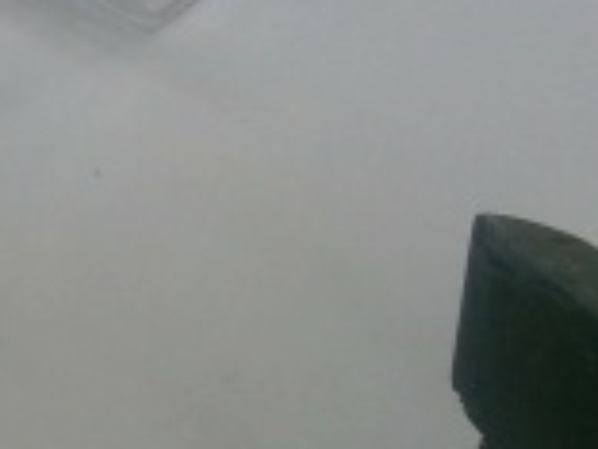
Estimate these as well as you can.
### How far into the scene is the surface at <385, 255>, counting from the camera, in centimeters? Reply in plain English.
Relative to the camera, the surface at <385, 255> sits at a depth of 23.6 centimeters.

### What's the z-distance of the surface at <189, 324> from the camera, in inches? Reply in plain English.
From where the picture was taken, the surface at <189, 324> is about 8.4 inches away.

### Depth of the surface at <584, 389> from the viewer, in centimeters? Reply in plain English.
Seen from the camera, the surface at <584, 389> lies at a depth of 8.4 centimeters.

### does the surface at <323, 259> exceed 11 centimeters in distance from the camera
yes

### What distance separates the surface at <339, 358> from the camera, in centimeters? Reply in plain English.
The range from the camera to the surface at <339, 358> is 21.3 centimeters.

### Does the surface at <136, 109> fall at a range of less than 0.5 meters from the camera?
yes

